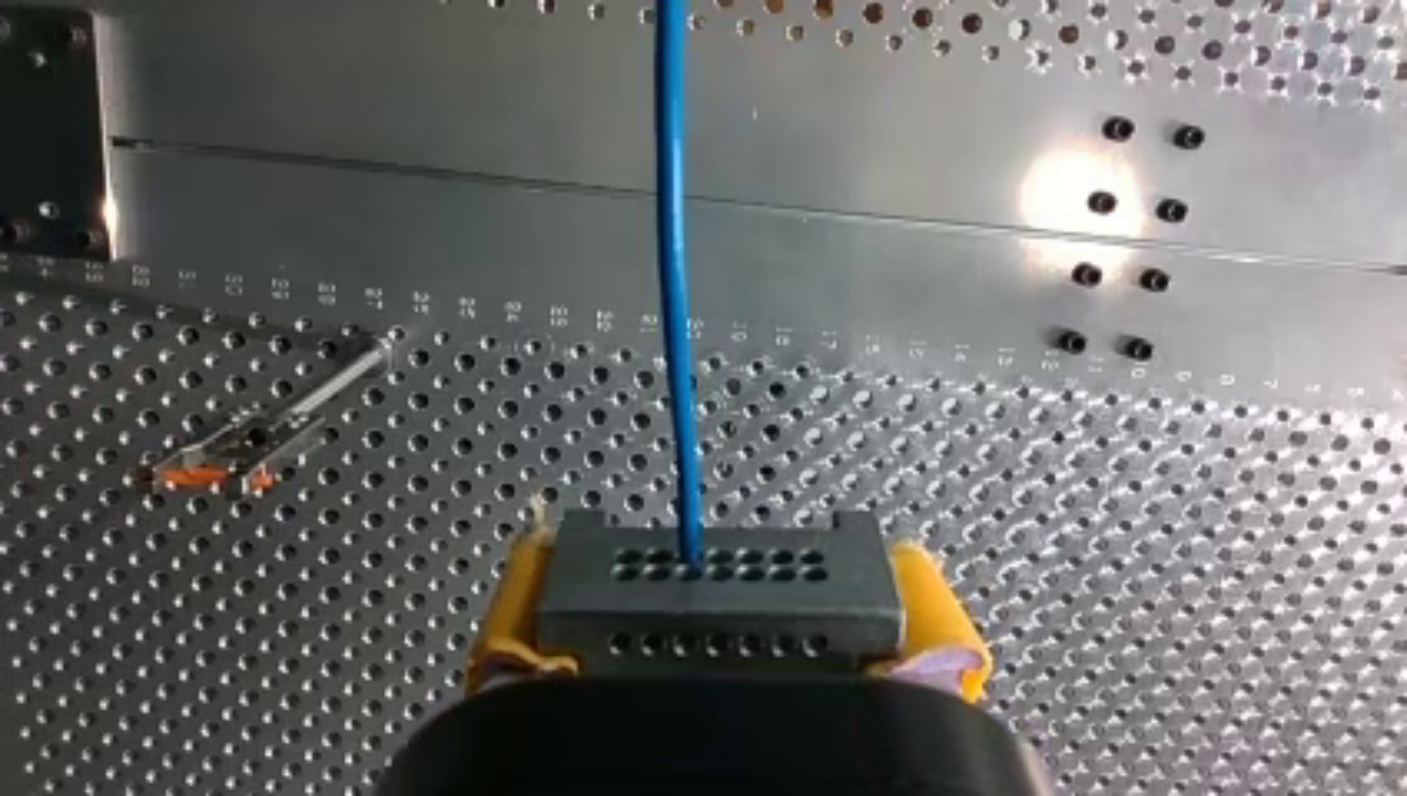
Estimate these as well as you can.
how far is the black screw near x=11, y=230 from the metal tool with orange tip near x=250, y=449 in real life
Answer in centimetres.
20.1 centimeters

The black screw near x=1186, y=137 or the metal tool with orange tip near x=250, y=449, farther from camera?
the black screw

